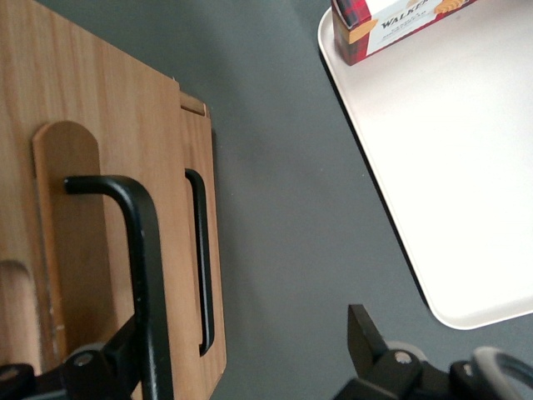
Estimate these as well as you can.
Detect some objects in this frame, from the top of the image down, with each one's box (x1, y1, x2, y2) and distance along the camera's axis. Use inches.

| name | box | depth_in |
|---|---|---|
| white tray | [318, 0, 533, 329] | 13.3 |
| red Walkers cookie box | [331, 0, 476, 65] | 10.4 |
| wooden box with handles | [0, 0, 226, 400] | 5.2 |

